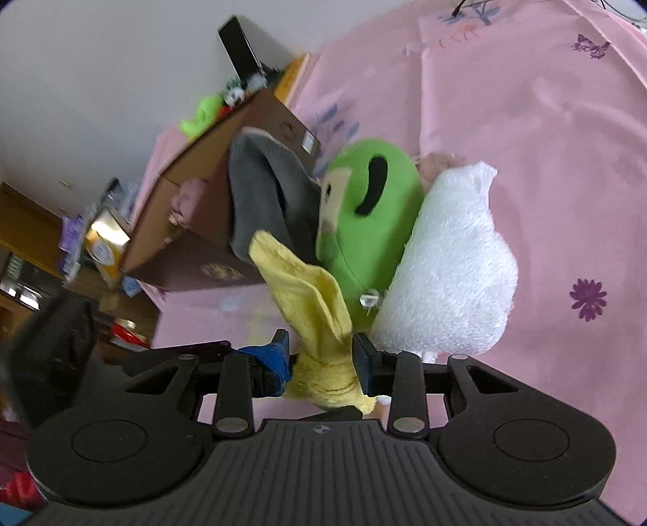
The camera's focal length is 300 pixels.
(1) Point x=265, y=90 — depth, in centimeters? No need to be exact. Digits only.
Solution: 29
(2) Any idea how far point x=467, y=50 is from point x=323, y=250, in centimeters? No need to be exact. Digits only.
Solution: 31
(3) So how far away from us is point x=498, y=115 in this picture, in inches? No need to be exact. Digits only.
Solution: 8
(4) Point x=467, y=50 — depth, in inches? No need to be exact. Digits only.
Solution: 10
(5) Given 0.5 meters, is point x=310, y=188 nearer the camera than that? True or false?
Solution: true
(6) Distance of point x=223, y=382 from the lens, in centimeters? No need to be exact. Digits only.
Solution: 8
